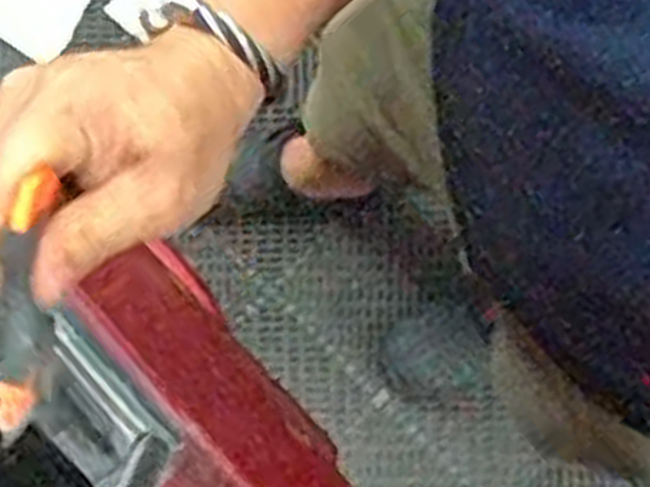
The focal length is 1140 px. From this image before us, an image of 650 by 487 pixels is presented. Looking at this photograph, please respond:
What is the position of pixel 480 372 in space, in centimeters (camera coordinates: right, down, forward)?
(20.2, 16.7, 150.3)

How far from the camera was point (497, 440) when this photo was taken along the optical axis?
1.501 m

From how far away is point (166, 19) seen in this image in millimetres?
460

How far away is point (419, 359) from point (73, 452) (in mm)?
1112

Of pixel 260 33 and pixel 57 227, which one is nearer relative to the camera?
pixel 57 227

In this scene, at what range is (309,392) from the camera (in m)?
1.534

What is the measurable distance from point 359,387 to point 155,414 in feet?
3.345

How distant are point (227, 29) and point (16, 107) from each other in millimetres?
93

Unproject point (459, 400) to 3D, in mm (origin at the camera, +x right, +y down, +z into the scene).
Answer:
(175, 206, 1511)

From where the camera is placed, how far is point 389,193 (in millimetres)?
1568

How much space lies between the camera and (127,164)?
16.11 inches

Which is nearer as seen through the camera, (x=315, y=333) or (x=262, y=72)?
(x=262, y=72)

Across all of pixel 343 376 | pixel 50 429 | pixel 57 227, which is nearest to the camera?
pixel 57 227

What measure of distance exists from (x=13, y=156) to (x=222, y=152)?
3.33 inches

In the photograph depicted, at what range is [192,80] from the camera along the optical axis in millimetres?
432

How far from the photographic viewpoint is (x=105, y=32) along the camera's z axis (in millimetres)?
1651

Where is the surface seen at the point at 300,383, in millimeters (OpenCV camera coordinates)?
(-33, 188, 1535)

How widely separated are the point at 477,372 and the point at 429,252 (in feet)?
0.572

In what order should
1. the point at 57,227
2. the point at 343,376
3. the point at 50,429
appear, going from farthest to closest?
the point at 343,376
the point at 50,429
the point at 57,227

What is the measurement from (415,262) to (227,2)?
1.132 metres

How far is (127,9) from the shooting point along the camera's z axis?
5.468 ft

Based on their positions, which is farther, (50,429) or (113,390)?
(113,390)

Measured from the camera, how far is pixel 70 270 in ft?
1.297
